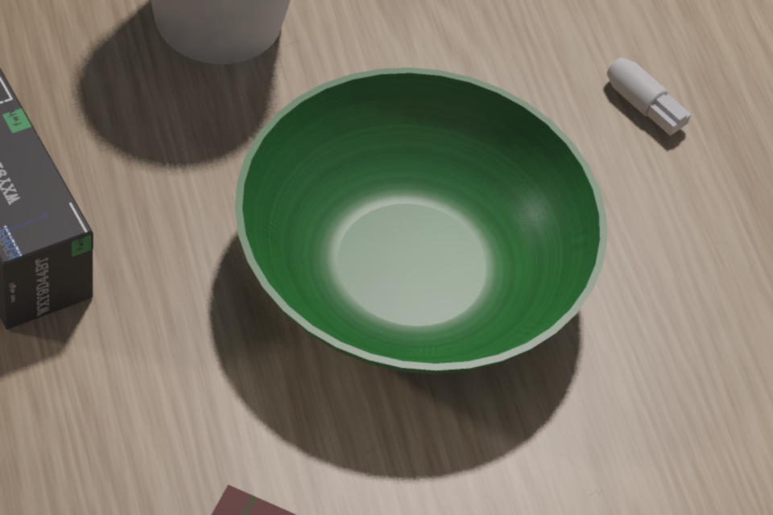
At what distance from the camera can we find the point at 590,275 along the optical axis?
34.74 inches

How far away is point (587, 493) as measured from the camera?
34.30 inches

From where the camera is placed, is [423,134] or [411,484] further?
[423,134]

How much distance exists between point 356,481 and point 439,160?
0.516 ft

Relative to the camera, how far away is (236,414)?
2.870 ft

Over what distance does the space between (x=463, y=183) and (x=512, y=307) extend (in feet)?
0.216

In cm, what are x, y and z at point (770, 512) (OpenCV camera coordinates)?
(15.2, 10.1, 87.5)

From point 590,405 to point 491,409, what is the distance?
0.135 ft

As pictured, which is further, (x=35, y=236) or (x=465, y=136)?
(x=465, y=136)

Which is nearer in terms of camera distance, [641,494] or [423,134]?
[641,494]

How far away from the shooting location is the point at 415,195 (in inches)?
37.09

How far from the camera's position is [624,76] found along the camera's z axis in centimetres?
98.2

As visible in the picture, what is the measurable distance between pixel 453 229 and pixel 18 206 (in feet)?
0.613

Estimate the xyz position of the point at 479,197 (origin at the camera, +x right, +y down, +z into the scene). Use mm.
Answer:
(40, -26, 941)

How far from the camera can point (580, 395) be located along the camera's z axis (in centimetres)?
89.7

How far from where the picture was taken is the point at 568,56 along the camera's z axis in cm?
100.3

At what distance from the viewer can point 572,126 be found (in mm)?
979

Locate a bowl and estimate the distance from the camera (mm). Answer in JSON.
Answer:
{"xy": [420, 220], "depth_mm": 935}
